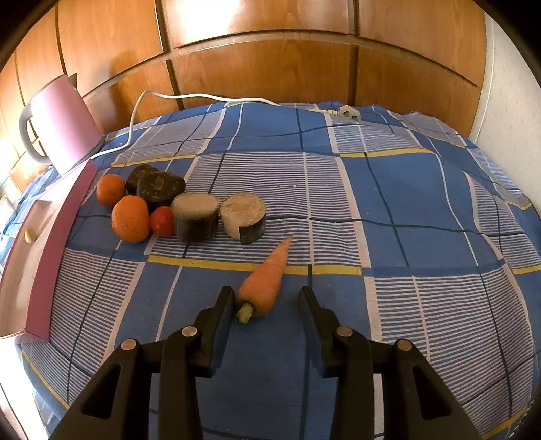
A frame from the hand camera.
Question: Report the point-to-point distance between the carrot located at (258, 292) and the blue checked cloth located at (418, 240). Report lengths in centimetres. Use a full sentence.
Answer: Measured point to point, the carrot located at (258, 292) and the blue checked cloth located at (418, 240) are 13.8cm apart.

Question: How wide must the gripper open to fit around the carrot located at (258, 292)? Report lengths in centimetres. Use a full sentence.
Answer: The estimated width of the carrot located at (258, 292) is 1.7cm.

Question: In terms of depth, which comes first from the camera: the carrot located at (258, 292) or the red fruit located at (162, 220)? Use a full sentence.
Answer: In the comparison between the carrot located at (258, 292) and the red fruit located at (162, 220), the closer to the camera is the carrot.

